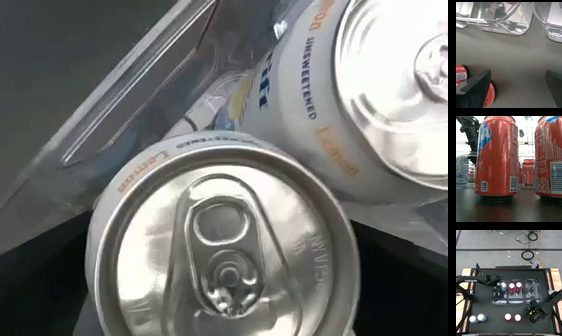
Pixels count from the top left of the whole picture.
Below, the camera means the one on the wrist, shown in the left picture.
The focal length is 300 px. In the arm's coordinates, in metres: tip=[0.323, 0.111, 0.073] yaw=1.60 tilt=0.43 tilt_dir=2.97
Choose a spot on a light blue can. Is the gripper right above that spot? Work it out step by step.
Light blue can: pixel (224, 244)
Going straight down, the gripper lands at: (208, 224)
Error right in the image ≈ -0.004 m
Error up in the image ≈ -0.001 m
Image right, in the arm's axes = (cos(yaw), sin(yaw)) = (cos(1.60), sin(1.60)) = (-0.029, 1.000)
Image up, in the arm's axes = (-sin(yaw), cos(yaw)) = (-1.000, -0.029)
Move = error right × image right + error up × image up = -0.004 × (-0.029, 1.000) + (-0.001) × (-1.000, -0.029) = (0.001, -0.004) m
New position = tip + move = (0.323, 0.111) + (0.001, -0.004) = (0.324, 0.107) m
Distance to move = √(0.001² + (-0.004)²) = 0.004 m
Lined up (within 0.02 m)? 0.004 < 0.02, so yes
